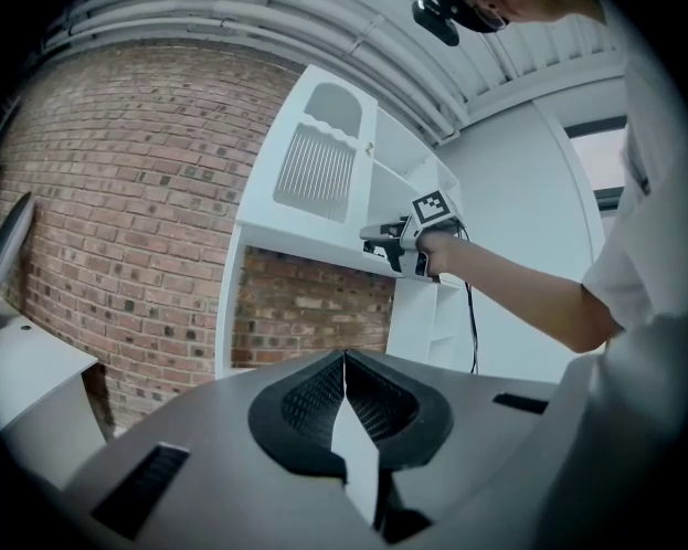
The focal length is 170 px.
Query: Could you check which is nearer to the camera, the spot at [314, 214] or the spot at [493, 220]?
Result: the spot at [314, 214]
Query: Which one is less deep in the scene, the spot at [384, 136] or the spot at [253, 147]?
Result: the spot at [253, 147]
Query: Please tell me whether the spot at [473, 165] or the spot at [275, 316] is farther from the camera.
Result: the spot at [473, 165]
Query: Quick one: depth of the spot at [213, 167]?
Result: 47.5 cm
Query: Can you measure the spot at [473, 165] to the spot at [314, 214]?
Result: 155.0 cm
